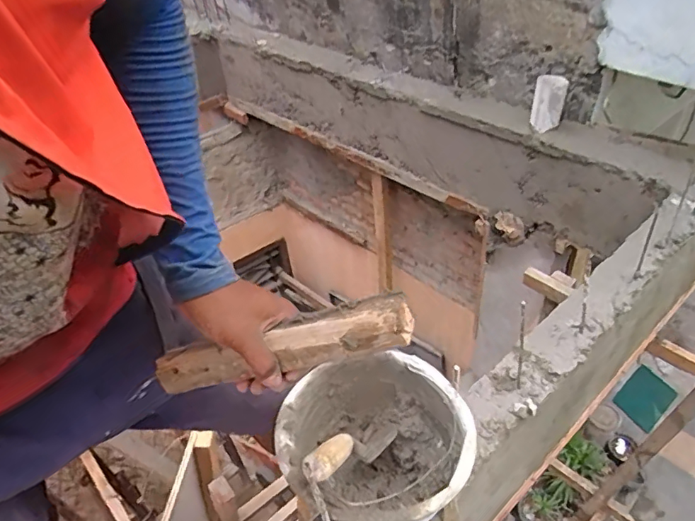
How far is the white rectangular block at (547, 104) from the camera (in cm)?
150.8
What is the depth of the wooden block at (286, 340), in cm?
46.0
